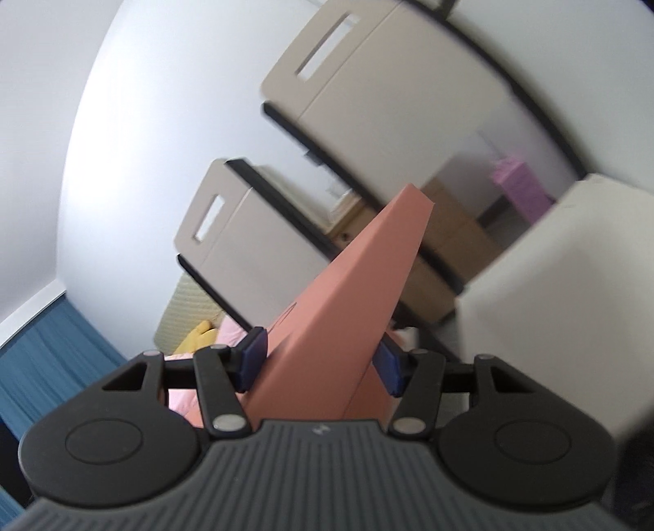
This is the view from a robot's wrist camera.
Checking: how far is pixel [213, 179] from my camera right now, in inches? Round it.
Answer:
~24 inches
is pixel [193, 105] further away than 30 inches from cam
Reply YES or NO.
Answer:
YES
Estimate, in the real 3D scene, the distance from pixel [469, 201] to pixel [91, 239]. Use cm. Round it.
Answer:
~278 centimetres
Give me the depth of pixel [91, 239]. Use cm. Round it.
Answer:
~209 centimetres
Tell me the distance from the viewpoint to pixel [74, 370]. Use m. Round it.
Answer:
~2.26 metres
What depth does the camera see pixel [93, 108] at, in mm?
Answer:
~1543 millimetres
